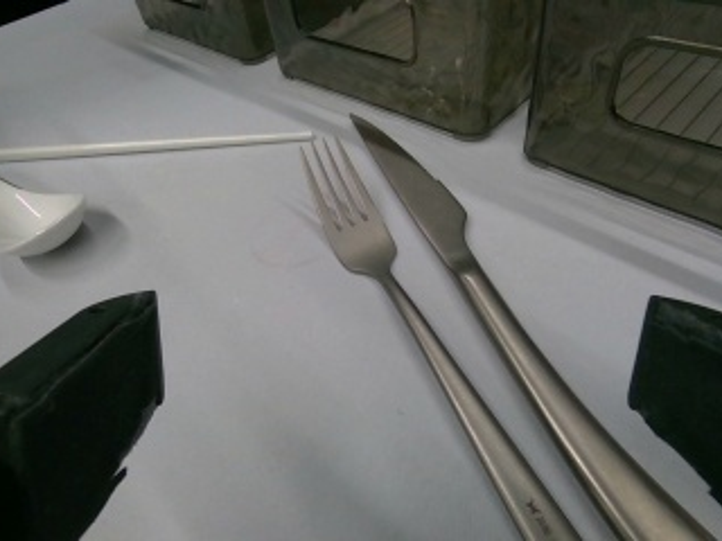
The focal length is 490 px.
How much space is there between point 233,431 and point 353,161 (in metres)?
0.138

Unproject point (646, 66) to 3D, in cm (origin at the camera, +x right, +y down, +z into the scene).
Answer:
(14.3, -10.3, 25.0)

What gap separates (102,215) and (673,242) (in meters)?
0.247

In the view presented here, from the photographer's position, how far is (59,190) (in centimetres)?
25.9

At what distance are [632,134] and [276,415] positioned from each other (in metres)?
0.159

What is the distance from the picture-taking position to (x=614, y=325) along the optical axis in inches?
6.13

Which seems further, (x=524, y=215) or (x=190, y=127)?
(x=190, y=127)

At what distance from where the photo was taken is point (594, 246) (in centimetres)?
17.8

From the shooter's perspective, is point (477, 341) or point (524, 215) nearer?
point (477, 341)

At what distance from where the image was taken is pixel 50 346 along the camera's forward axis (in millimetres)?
67

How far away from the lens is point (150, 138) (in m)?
0.280

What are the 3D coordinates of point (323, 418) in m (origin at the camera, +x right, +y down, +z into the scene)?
(-0.012, 0.045, 0.150)

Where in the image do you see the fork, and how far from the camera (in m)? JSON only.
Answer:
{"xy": [364, 240], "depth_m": 0.197}

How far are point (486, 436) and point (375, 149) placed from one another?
146 mm

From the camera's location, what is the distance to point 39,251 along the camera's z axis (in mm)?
214

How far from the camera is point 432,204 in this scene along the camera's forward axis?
20.3 cm

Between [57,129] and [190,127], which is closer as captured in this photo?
[190,127]

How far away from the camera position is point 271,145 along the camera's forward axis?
0.255 meters
